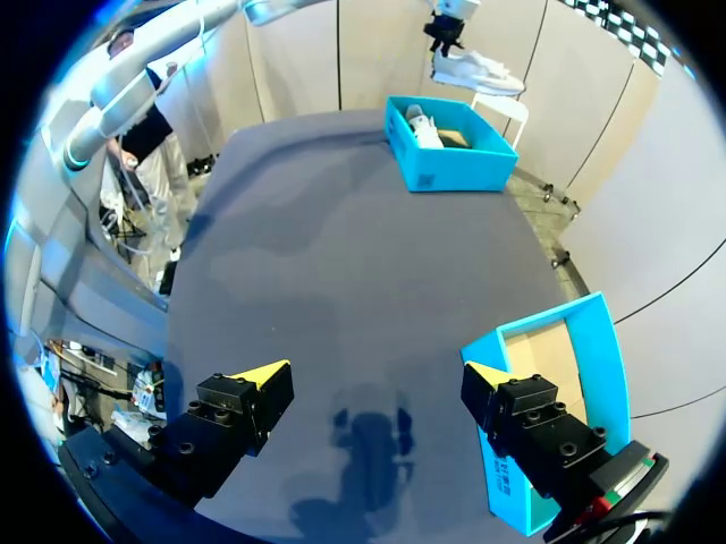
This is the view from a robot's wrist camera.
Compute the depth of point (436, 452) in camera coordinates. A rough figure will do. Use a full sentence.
From the viewpoint of this photo, point (436, 452) is 33 cm away.
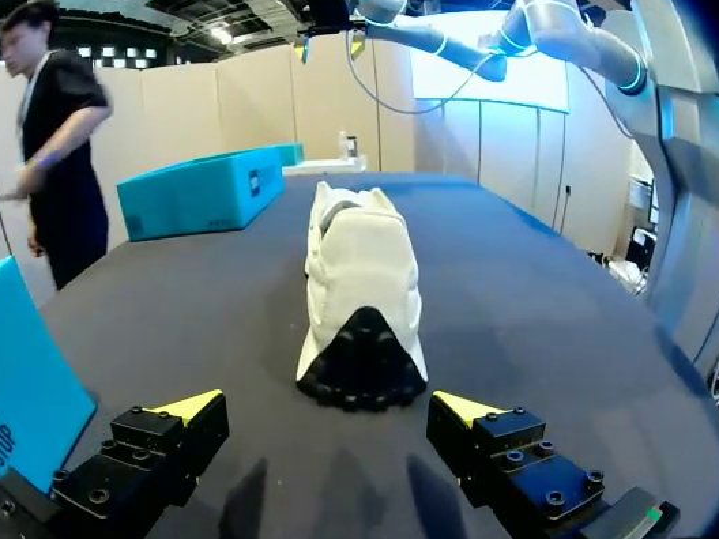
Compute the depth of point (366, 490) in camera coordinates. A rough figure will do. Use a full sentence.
From the viewpoint of this photo, point (366, 490) is 12 cm away.
